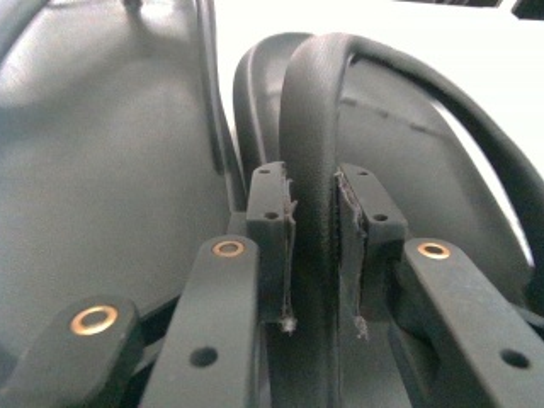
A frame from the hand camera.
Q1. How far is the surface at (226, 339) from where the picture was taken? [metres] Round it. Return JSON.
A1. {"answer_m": 0.05}

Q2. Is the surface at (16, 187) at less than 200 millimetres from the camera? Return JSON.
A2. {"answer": true}

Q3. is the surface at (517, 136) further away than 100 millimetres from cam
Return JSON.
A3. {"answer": true}

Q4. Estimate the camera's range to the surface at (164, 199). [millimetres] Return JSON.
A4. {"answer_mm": 132}

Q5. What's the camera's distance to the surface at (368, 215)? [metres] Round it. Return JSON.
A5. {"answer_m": 0.08}

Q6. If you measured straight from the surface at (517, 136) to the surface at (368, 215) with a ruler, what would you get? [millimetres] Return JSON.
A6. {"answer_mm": 224}

